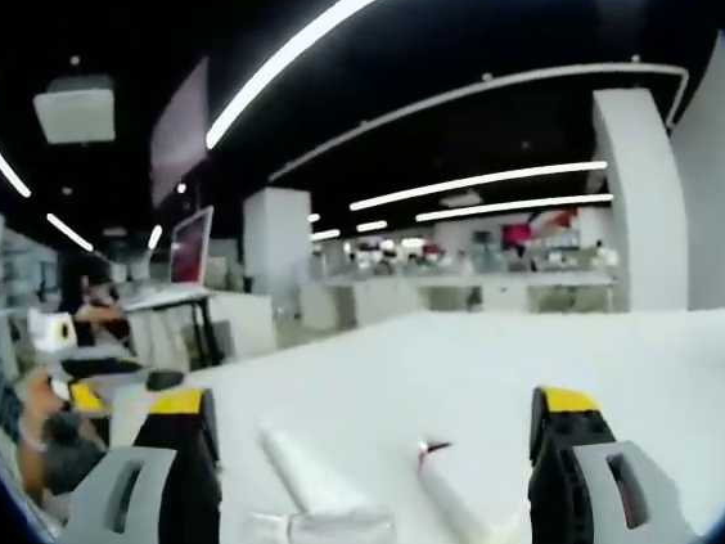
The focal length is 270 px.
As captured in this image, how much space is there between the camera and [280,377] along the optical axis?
1.793ft

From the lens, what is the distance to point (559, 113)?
7.382 ft

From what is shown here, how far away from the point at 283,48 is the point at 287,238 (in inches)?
147.20

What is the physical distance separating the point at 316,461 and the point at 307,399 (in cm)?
18.8

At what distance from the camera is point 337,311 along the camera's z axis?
4.022m

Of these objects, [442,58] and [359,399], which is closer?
[359,399]

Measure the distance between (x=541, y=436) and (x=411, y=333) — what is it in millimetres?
812

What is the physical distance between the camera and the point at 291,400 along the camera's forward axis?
437mm

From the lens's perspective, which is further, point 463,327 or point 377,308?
point 377,308

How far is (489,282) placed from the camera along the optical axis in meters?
2.278

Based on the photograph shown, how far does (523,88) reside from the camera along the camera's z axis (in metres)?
2.013

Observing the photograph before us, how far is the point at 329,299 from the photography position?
13.342 ft

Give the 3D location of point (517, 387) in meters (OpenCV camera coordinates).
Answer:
(0.267, 0.201, 0.388)

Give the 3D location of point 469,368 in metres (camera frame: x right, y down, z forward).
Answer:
(0.223, 0.202, 0.516)

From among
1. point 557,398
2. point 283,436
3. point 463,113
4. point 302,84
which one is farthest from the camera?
point 463,113

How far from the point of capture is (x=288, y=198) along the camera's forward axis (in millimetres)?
5029

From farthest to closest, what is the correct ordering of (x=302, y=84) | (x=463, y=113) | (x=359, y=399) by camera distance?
1. (x=463, y=113)
2. (x=302, y=84)
3. (x=359, y=399)

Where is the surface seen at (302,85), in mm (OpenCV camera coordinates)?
(-670, -2016, 2414)

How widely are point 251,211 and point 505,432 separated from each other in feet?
18.007

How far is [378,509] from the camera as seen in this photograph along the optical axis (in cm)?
18.4

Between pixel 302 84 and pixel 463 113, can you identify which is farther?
pixel 463 113

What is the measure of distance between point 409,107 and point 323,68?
1037 mm

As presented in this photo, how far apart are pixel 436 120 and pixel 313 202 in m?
3.386
